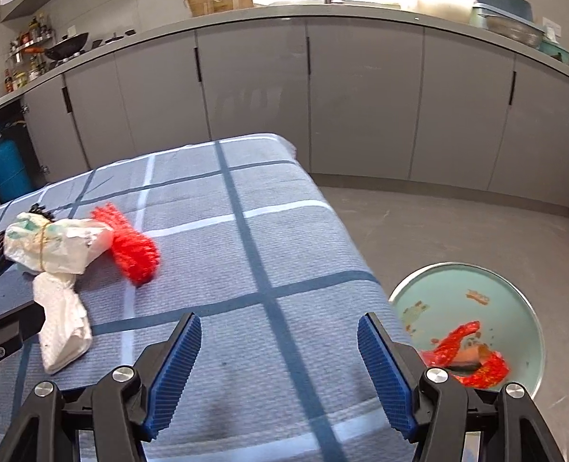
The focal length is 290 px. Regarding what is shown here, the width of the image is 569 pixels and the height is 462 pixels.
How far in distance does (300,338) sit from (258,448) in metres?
0.073

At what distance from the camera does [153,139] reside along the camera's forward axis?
1.227 meters

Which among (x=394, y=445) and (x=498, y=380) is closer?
(x=394, y=445)

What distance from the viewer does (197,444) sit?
11.8 centimetres

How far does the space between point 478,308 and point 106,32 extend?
89.57 inches

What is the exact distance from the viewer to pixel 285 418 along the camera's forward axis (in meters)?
0.130

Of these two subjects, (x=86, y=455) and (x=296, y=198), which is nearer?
(x=86, y=455)

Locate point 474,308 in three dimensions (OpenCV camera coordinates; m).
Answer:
(0.278, 0.109, 0.351)

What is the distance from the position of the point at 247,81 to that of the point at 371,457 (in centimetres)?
115.4

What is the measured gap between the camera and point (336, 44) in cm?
87.9

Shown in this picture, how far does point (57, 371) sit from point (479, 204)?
4.889 ft

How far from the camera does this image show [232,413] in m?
0.133

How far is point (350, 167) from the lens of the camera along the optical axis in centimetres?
118.3

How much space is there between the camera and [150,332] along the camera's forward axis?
0.585ft

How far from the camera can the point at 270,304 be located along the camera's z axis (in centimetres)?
19.5

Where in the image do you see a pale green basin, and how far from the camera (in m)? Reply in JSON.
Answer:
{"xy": [495, 312], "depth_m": 0.322}

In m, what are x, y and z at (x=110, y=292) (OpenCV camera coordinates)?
(-0.142, 0.049, 0.206)

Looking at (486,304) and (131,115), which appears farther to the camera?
(131,115)
